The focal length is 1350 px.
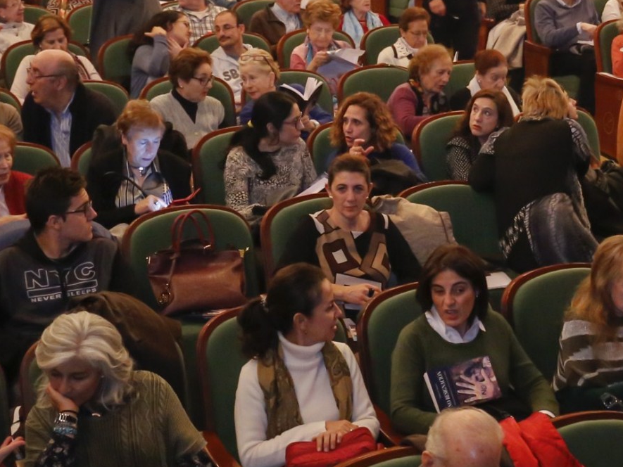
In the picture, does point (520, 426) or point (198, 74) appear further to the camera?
point (198, 74)

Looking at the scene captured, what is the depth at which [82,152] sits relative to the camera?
5.09m

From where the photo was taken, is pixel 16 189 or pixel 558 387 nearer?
pixel 558 387

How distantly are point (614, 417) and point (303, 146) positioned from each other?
2.09 meters

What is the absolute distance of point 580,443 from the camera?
128 inches

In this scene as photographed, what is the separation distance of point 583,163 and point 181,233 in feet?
5.21

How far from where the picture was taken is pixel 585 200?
516 cm

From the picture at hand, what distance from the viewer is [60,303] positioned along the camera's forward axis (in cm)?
391

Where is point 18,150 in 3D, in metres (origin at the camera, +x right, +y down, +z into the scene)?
(-1.07, -0.30, 4.88)

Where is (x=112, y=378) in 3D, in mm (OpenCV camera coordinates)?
(-457, 335, 3094)

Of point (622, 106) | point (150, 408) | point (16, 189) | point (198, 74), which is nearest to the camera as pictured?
point (150, 408)

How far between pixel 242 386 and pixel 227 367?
15 cm

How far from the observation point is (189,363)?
392 centimetres

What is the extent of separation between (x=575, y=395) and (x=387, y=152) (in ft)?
5.39

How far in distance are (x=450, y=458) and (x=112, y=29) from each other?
4.70 m

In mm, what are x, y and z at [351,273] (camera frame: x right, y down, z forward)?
(126, 129, 4322)

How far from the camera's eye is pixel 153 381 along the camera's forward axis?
3.20 m

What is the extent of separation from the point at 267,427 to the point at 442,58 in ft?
9.74

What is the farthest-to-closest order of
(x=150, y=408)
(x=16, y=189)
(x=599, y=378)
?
1. (x=16, y=189)
2. (x=599, y=378)
3. (x=150, y=408)

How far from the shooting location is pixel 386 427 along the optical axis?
12.0 ft

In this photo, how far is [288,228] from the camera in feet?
15.0

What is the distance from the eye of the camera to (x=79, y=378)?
307 centimetres
